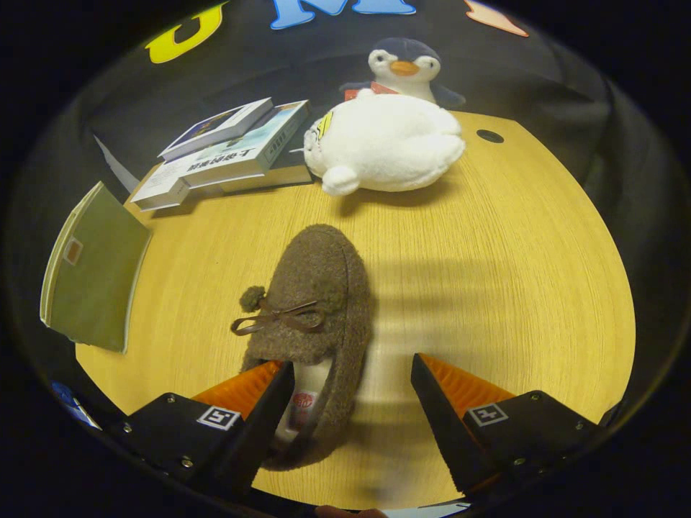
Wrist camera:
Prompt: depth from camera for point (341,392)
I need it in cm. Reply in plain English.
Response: 13.2 cm, roughly.

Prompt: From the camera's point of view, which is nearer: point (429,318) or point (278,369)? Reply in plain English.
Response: The closer one is point (278,369).

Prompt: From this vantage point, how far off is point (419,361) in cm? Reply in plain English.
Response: Roughly 13.2 cm.

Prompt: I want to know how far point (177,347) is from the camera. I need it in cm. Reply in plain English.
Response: Depth: 22.4 cm.

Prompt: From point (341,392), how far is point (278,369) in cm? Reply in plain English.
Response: ~4.6 cm

